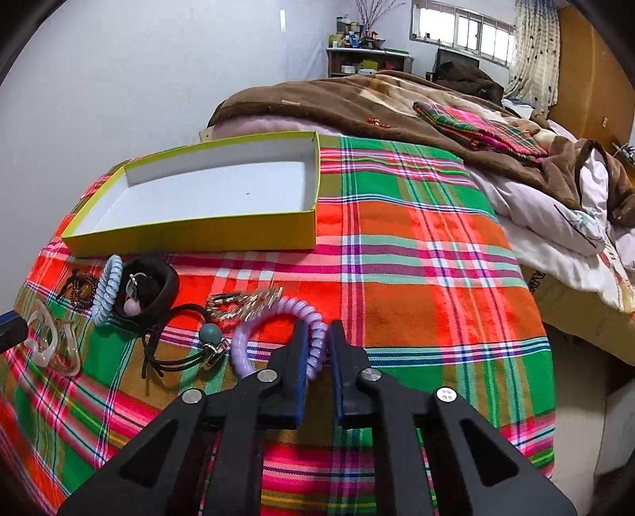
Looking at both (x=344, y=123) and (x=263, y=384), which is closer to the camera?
(x=263, y=384)

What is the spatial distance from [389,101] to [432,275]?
2.155 feet

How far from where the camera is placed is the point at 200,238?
15.6 cm

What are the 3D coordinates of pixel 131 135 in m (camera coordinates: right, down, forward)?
(-0.749, -0.532, 0.671)

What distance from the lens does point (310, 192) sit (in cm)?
20.7

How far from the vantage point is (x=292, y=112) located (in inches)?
15.86

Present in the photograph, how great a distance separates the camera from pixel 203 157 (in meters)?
0.253

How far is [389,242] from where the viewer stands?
17.0 cm

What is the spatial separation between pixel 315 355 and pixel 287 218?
80 mm

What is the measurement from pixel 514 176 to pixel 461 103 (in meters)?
0.646

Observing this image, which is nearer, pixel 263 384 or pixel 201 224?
pixel 263 384

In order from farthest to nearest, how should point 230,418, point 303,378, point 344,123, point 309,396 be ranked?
point 344,123
point 309,396
point 303,378
point 230,418

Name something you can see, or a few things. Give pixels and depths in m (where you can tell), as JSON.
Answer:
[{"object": "lilac coil hair tie", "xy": [278, 318]}, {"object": "plaid bedspread", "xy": [416, 258], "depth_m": 0.160}]

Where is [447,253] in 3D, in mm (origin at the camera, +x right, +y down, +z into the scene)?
(97, -9, 161)

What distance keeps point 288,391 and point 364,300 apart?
0.259 feet

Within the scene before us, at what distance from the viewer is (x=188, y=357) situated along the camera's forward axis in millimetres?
111

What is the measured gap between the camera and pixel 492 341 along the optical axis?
0.115 metres

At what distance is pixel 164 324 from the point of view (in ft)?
0.431
